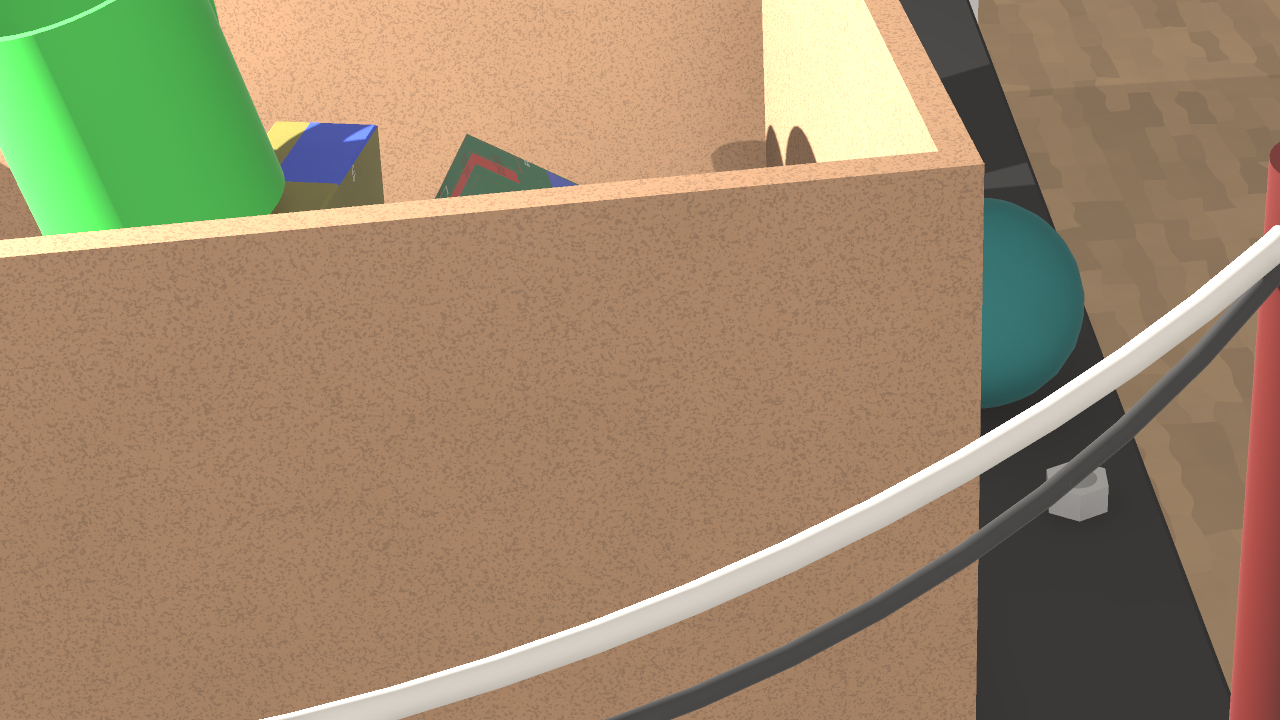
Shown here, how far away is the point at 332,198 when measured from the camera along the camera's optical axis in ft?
2.81

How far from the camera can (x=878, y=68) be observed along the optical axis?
0.73 meters

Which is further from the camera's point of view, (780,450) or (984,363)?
(984,363)

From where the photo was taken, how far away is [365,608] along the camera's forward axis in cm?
69.4

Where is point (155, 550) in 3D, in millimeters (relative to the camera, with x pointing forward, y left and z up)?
(678, 118, -46)

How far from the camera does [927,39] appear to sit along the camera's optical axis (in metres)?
1.26

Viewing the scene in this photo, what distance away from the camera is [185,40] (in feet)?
2.62

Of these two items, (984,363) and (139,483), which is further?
(984,363)

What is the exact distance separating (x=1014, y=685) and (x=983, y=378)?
14.0cm

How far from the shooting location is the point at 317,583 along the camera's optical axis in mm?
688

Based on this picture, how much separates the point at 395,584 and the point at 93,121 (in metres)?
0.18

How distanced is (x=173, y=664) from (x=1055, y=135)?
217.8cm

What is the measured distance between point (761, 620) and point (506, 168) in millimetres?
211

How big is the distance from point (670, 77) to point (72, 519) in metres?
0.34

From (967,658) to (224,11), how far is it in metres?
0.35

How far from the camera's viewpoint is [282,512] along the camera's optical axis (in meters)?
0.68

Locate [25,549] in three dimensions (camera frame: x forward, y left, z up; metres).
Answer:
(0.674, 0.148, -0.046)

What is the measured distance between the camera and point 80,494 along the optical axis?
2.191ft

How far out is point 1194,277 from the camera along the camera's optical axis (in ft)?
8.26

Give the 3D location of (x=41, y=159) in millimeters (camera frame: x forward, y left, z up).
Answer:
(801, 172, 57)

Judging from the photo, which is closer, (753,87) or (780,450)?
(780,450)
